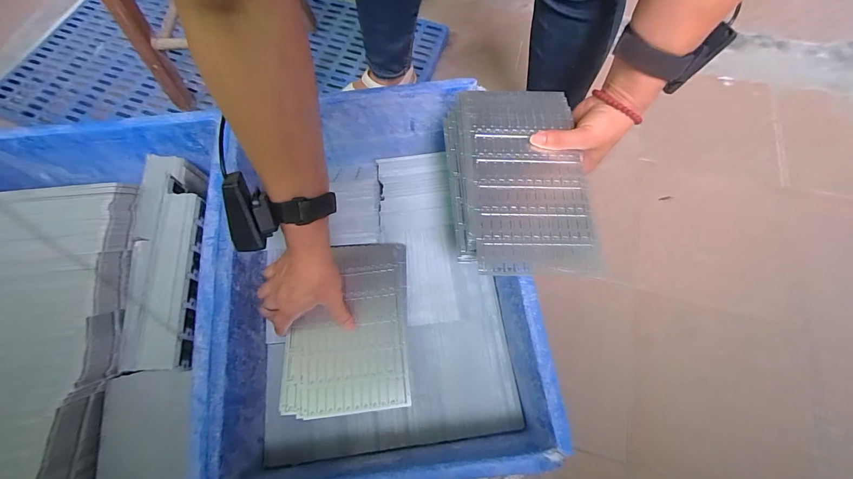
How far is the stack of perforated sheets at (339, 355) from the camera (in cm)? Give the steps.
Endpoints: (345, 246), (345, 415)
True span ≈ 20.9 cm
Span in pixels = 415 - 246 = 169 px
Focal length ≈ 360 px
Depth = focal length · true span / span in pixels = 360 · 20.9 / 169 = 44.5 cm
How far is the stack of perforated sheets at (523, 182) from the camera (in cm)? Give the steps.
Endpoints: (519, 90), (519, 275)
True span ≈ 20.8 cm
Span in pixels = 275 - 90 = 185 px
Depth = focal length · true span / span in pixels = 360 · 20.8 / 185 = 40.5 cm
